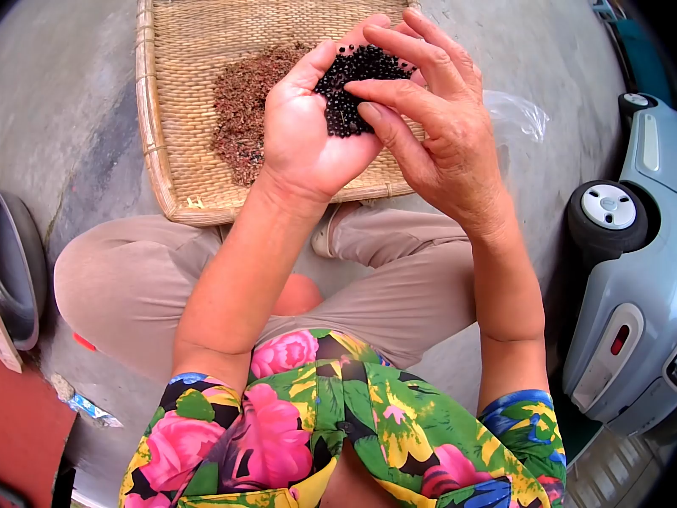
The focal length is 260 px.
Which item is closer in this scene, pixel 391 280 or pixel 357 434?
pixel 357 434

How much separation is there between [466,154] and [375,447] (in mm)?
208

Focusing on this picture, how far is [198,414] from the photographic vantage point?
0.149 meters

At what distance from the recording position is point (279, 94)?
130 millimetres

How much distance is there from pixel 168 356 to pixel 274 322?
7.26 inches

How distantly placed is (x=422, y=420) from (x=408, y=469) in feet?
0.172

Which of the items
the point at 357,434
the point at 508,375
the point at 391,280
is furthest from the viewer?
the point at 391,280

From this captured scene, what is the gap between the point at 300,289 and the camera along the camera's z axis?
22.74 inches

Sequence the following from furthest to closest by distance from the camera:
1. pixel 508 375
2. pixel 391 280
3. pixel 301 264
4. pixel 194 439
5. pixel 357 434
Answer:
pixel 301 264 > pixel 391 280 > pixel 508 375 > pixel 357 434 > pixel 194 439

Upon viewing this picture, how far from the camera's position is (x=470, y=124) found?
11.1 cm

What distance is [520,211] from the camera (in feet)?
2.855

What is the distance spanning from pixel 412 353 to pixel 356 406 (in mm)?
196

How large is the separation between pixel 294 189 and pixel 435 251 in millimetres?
220

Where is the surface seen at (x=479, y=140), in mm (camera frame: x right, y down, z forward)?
(75, -60, 114)

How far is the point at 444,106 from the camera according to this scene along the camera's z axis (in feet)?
0.373

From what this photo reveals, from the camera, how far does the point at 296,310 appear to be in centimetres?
51.7

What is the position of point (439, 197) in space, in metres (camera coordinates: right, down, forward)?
(0.062, -0.034, 0.149)

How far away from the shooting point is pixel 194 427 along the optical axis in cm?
13.5

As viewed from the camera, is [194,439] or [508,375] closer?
[194,439]

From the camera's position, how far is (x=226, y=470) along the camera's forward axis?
115mm

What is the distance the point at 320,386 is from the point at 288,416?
0.049 metres

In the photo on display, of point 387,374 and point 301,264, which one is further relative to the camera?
point 301,264

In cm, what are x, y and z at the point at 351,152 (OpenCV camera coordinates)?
(0.9, -6.6, 16.2)
